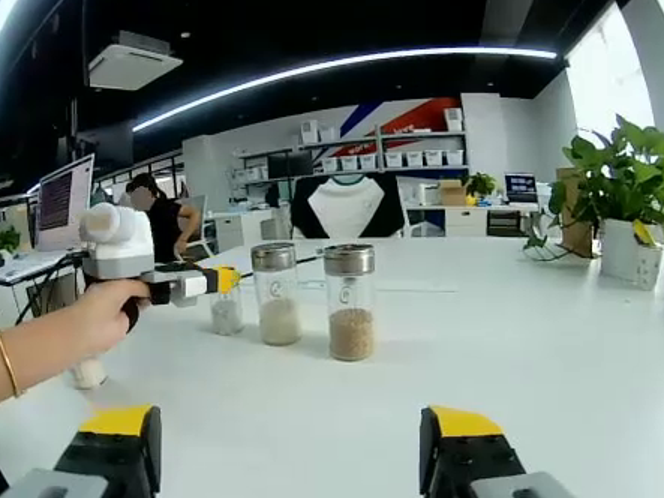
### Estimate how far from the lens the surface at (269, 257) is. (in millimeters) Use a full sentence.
In this image, the depth of the surface at (269, 257) is roughly 359 millimeters.

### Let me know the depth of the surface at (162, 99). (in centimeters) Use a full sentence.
The camera sees the surface at (162, 99) at a depth of 382.6 centimeters.

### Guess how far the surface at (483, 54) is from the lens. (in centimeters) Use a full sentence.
The surface at (483, 54) sits 342.7 centimeters from the camera.

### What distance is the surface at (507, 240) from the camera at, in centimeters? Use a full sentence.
The camera is separated from the surface at (507, 240) by 99.9 centimeters.

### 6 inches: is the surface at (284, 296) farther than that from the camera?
Yes

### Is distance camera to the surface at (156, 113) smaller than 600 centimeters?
Yes

